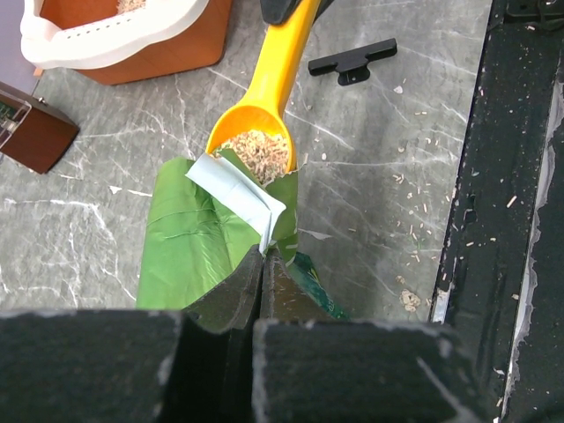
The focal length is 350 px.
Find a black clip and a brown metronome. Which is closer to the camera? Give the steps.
Black clip: at (351, 63), depth ≈ 37.7 cm
Brown metronome: at (38, 132), depth ≈ 49.5 cm
Comparison: 37.7 < 49.5
Closer: black clip
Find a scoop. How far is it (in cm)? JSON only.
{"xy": [259, 110], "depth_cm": 21.2}
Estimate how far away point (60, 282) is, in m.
0.46
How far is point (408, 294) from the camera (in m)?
0.31
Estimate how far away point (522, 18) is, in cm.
33.8
